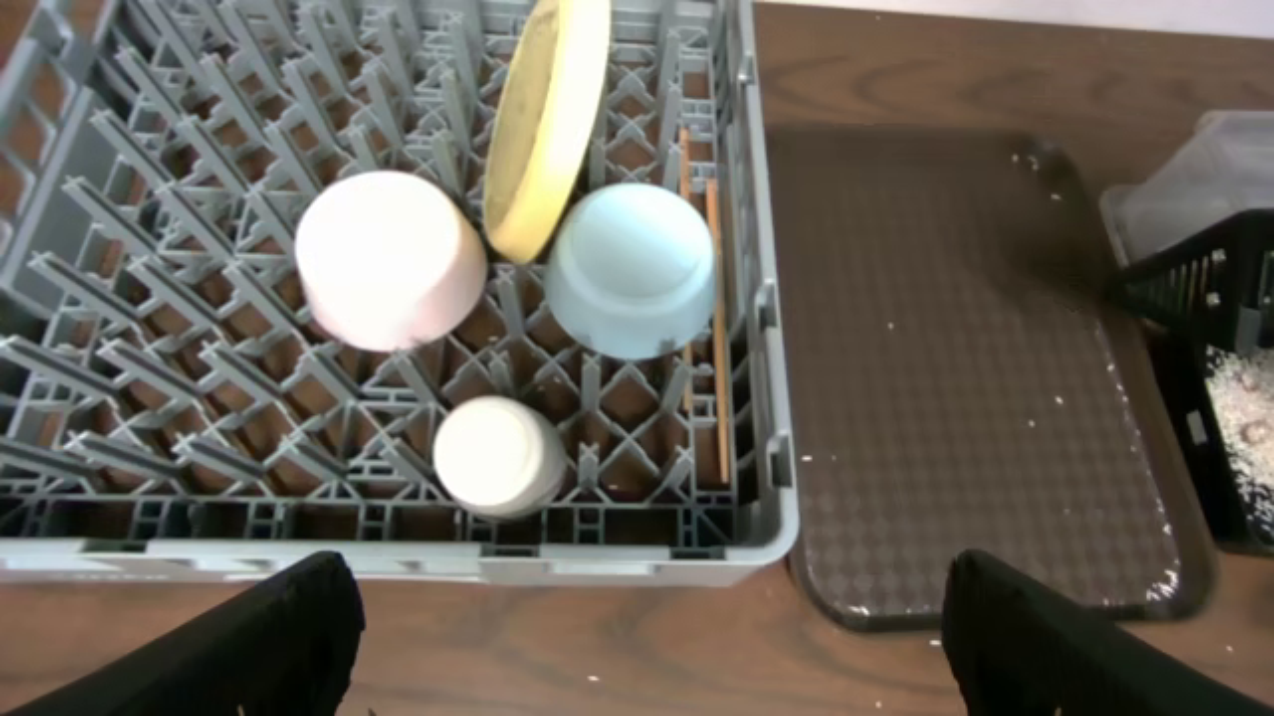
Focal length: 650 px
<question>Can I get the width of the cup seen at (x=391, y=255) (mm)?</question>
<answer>107 millimeters</answer>
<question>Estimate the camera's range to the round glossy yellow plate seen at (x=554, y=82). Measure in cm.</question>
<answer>33.9 centimeters</answer>
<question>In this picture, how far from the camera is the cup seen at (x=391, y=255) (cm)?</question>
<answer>38.5 centimeters</answer>
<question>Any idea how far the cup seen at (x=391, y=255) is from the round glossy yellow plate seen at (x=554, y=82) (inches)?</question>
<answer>5.6 inches</answer>
